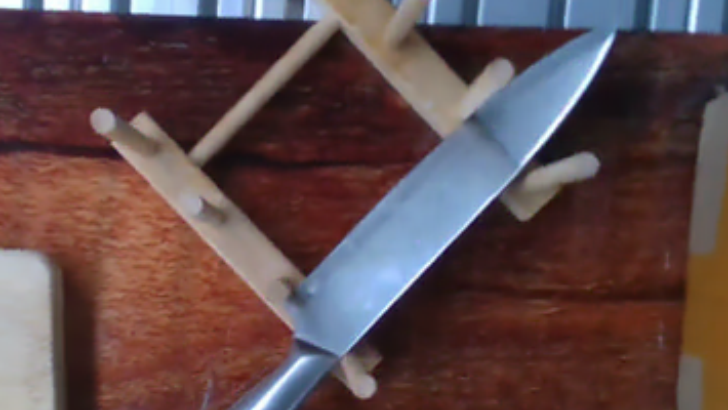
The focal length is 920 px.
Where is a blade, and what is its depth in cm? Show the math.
Position in the image: (466, 173)
Opposite edges: (303, 339), (598, 31)
Span in pixels = sqrt((598 - 303)^2 + (339 - 31)^2) = 426 px
Physical span ≈ 18.3 cm
Depth = focal length * physical span / span in pixels = 920 * 18.3 / 426 = 39.5 cm
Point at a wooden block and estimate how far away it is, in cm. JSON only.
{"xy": [210, 214], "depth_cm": 41.1}
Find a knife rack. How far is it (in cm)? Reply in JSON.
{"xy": [378, 23], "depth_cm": 41.3}
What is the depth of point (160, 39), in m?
0.428
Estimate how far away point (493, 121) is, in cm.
40.5
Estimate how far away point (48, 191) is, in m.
0.433
